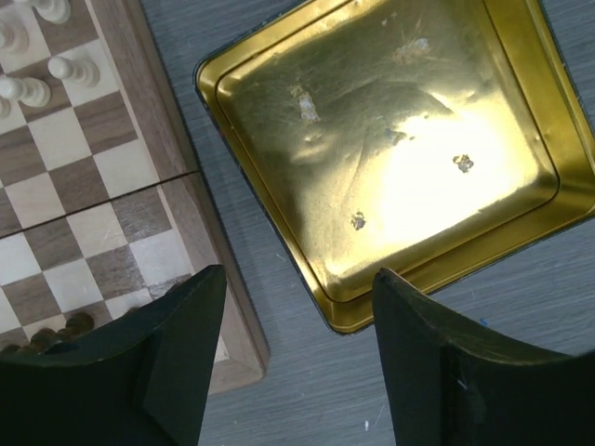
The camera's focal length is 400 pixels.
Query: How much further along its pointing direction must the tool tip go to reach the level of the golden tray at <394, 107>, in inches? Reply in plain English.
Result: Along the gripper's pointing direction, the golden tray at <394, 107> lies ahead of the fingertips by 5 in.
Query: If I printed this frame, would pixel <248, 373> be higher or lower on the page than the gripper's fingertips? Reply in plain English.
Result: In the frame, pixel <248, 373> appears lower than the gripper's fingertips.
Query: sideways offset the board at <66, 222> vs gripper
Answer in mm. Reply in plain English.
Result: The off-center distance of the board at <66, 222> from the gripper centerline is 145 mm left.
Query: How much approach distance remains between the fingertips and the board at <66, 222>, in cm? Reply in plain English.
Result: Depth-wise, along the approach, the board at <66, 222> lies in front of the fingers by 8 cm.
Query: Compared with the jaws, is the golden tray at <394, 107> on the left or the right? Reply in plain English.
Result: From the hand's current position, the golden tray at <394, 107> is to the right.
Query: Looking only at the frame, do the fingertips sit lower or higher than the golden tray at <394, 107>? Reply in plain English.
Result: The fingertips are lower in the frame.
